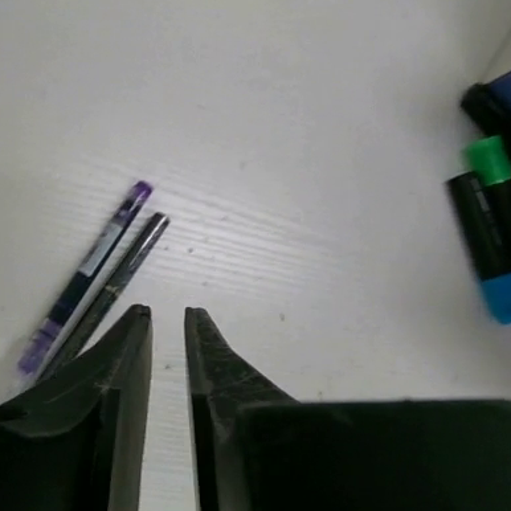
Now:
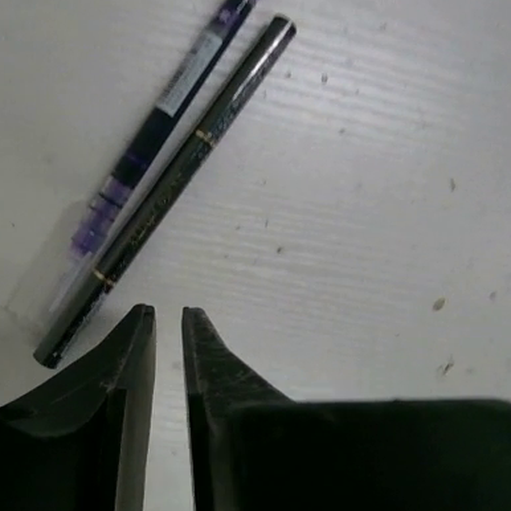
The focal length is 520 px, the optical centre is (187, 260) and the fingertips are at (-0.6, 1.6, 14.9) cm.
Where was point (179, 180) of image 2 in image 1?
[95, 318]
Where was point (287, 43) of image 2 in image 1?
[164, 228]
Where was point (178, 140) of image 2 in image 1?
[93, 293]
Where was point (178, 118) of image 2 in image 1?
[93, 278]
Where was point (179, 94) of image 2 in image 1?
[94, 262]
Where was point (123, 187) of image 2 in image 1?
[56, 325]
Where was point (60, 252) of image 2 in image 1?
[8, 372]
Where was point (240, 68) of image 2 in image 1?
[134, 244]
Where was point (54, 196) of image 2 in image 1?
[4, 334]
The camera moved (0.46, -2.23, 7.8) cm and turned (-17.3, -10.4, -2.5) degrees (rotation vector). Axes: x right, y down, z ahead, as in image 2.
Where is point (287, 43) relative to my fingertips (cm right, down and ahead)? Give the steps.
Match in image 1: (164, 228)
Lens distortion: small
Without the rotation = (164, 228) rotated by (17.3, 10.4, 2.5) degrees = (266, 62)
Shift in x = 266 - 287 = -21 px
Pixels from centre = 266 - 187 = 79 px
Depth = (focal length * move right - pixels from centre * move ahead) / shift = (520 * 0.46 - 79 * 7.8) / (-21) = (239.2 - 616.2) / (-21) = -377 / (-21) = 18.0 cm
Right of the camera = (x - centre x) * depth / focal length = (287 - 187) * 18.0 / 520 = 3.5 cm
Down from the camera = (y - centre y) * depth / focal length = (43 - 260) * 18.0 / 520 = -7.5 cm
From the fingertips = (right, down, depth) - fingertips = (3.5, -7.5, 18.0) - (-0.6, 1.6, 14.9) = (4.1, -9.1, 3.1) cm
Would closing now pinch that exact spot? no
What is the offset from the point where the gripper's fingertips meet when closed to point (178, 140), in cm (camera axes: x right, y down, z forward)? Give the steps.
Match in image 1: (93, 293)
Lens distortion: small
Without the rotation = (93, 293) rotated by (17.3, 10.4, 2.5) degrees = (190, 132)
Shift in x = 190 - 178 = 12 px
Pixels from centre = 190 - 187 = 3 px
Depth = (focal length * move right - pixels from centre * move ahead) / shift = (520 * 0.46 - 3 * 7.8) / 12 = (239.2 - 23.4) / 12 = 215.8 / 12 = 18.0 cm
Right of the camera = (x - centre x) * depth / focal length = (178 - 187) * 18.0 / 520 = -0.3 cm
Down from the camera = (y - centre y) * depth / focal length = (140 - 260) * 18.0 / 520 = -4.2 cm
From the fingertips = (right, down, depth) - fingertips = (-0.3, -4.2, 18.0) - (-0.6, 1.6, 14.9) = (0.3, -5.8, 3.1) cm
Would closing now pinch that exact spot? no
